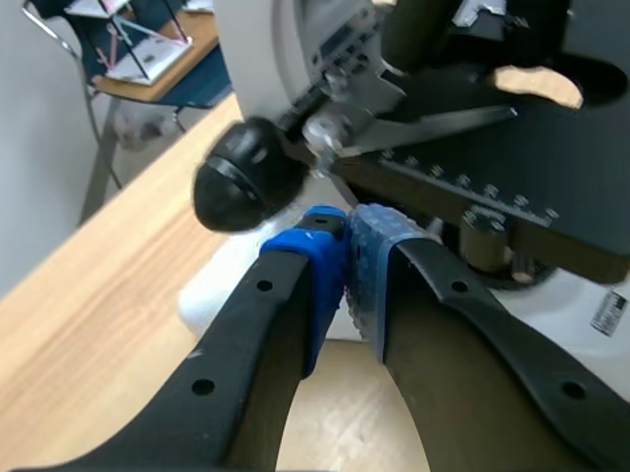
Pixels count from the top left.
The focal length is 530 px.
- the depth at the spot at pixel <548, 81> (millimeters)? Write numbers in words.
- Four hundred sixty-four millimetres
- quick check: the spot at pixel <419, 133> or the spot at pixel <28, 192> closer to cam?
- The spot at pixel <419, 133>
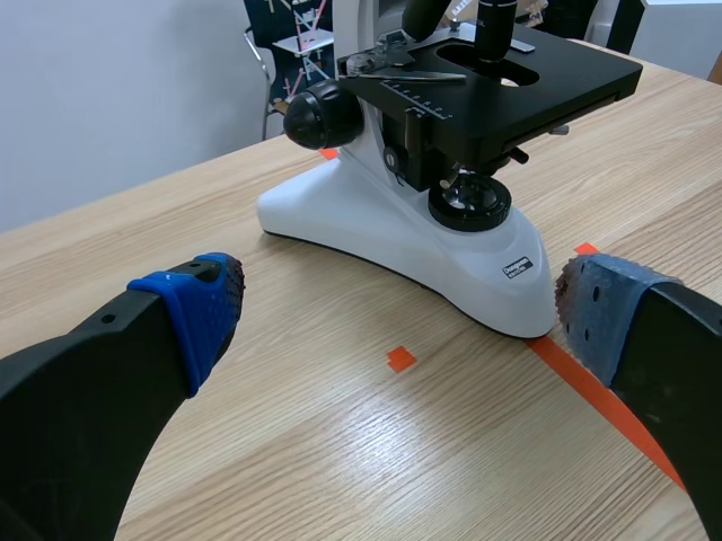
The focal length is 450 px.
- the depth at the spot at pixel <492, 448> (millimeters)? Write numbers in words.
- Two hundred ninety-seven millimetres
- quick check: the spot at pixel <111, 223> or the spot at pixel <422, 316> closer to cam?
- The spot at pixel <422, 316>
